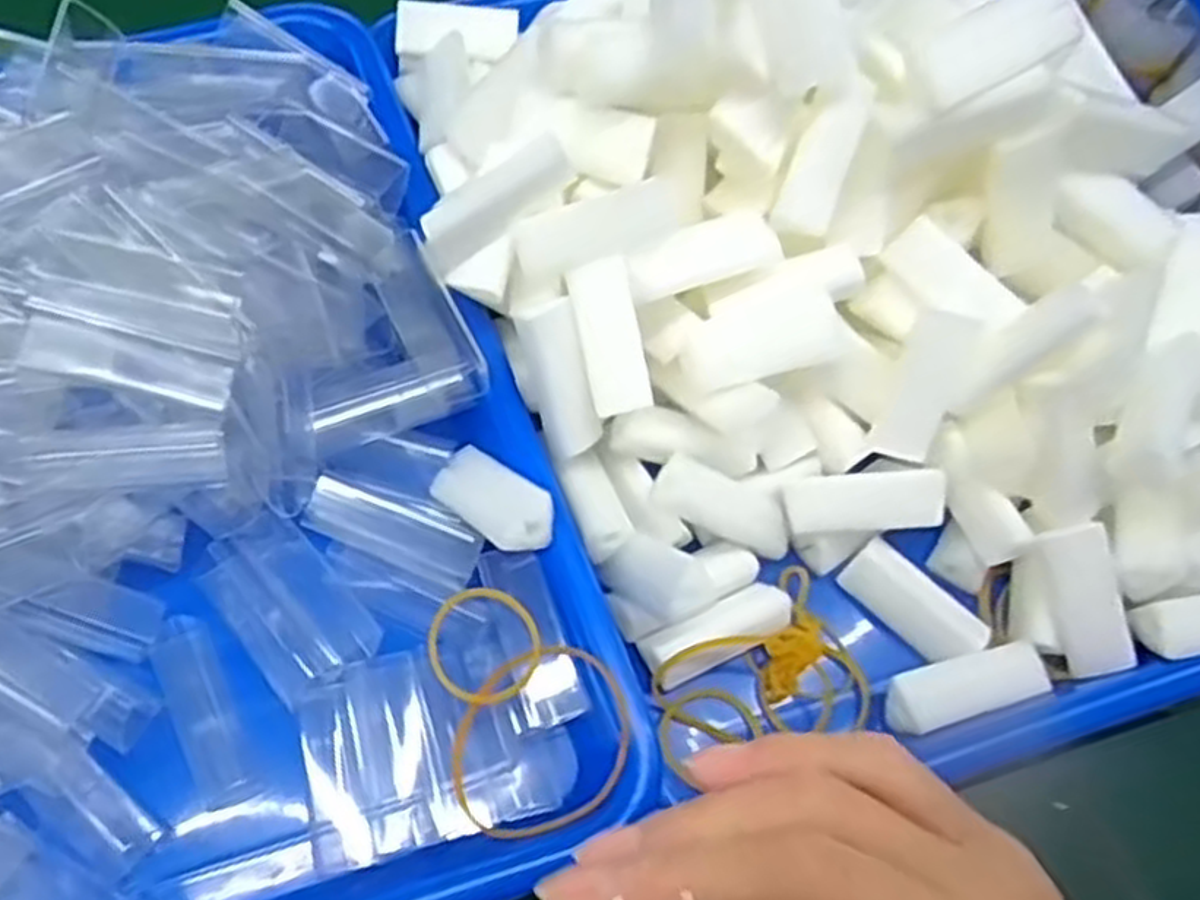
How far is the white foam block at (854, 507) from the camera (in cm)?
31.4
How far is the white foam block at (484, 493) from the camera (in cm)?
29.9
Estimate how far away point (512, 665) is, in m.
0.284
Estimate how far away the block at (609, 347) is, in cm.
29.5
